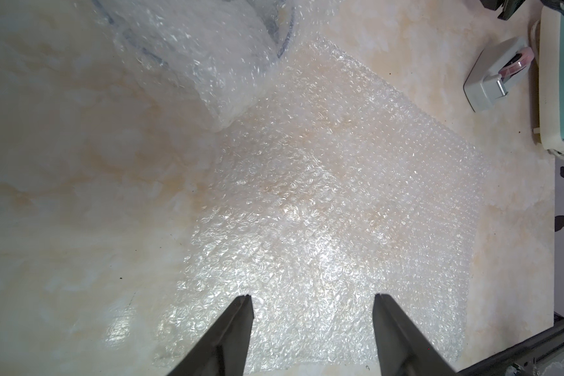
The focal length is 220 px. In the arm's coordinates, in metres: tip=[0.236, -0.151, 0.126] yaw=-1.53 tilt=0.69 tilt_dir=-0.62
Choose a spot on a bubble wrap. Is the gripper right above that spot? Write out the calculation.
Bubble wrap: pixel (334, 202)
Going straight down, the gripper lands at: (254, 256)
Offset right in the image ≈ 0.083 m
Offset up in the image ≈ 0.046 m
Image right, in the arm's axes = (cos(yaw), sin(yaw)) = (cos(-1.53), sin(-1.53)) = (0.041, -0.999)
Image up, in the arm's axes = (-sin(yaw), cos(yaw)) = (0.999, 0.041)
Move = offset right × image right + offset up × image up = 0.083 × (0.041, -0.999) + 0.046 × (0.999, 0.041) = (0.049, -0.081) m
New position = tip + move = (0.236, -0.151) + (0.049, -0.081) = (0.285, -0.232) m
Distance to move = √(0.049² + (-0.081)²) = 0.095 m
Lined up (within 0.02 m)? 0.095 ≥ 0.02, so no
